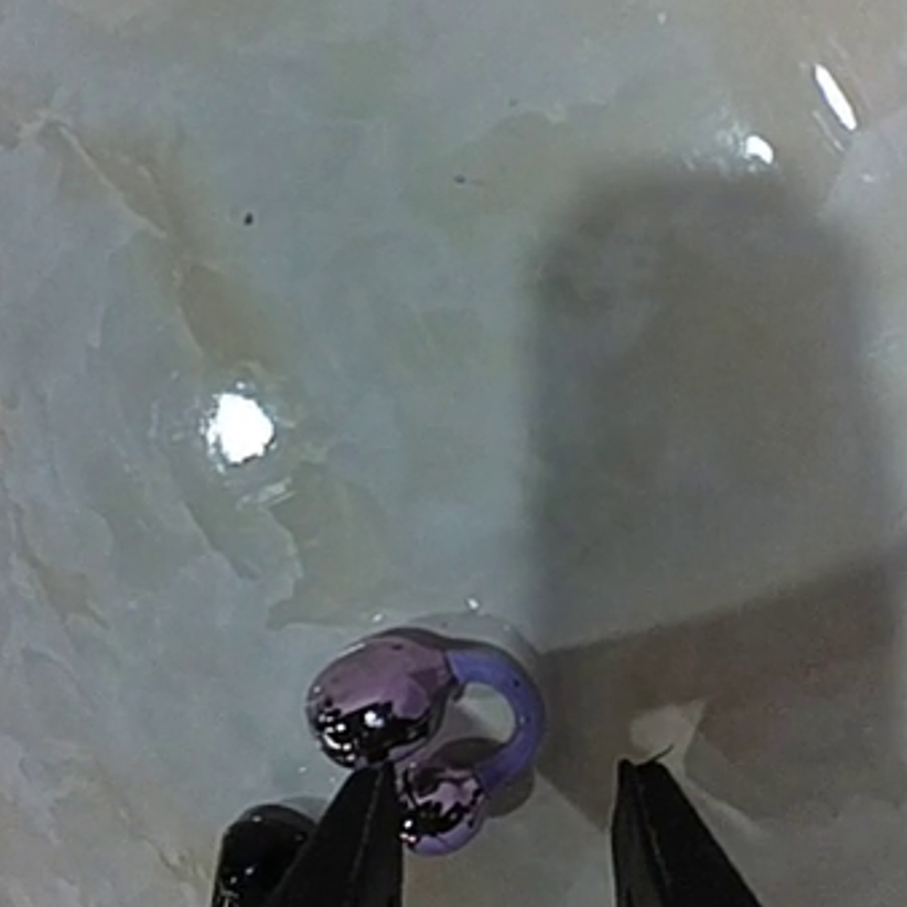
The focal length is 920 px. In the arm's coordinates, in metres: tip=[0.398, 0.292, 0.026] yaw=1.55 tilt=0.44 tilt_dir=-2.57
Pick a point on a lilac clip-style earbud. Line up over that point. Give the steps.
Lilac clip-style earbud: at (379, 699)
Spot straight below the gripper: (536, 741)
Offset right in the picture ≈ -0.017 m
Offset up in the picture ≈ 0.008 m
Picture right, in the arm's axes = (cos(yaw), sin(yaw)) = (cos(1.55), sin(1.55)) = (0.021, 1.000)
Picture up, in the arm's axes = (-sin(yaw), cos(yaw)) = (-1.000, 0.021)
Move = offset right × picture right + offset up × picture up = -0.017 × (0.021, 1.000) + 0.008 × (-1.000, 0.021) = (-0.008, -0.017) m
New position = tip + move = (0.398, 0.292) + (-0.008, -0.017) = (0.390, 0.275) m
Distance to move = √((-0.008)² + (-0.017)²) = 0.019 m
Lined up already (within 0.02 m)? 0.019 < 0.02, so yes
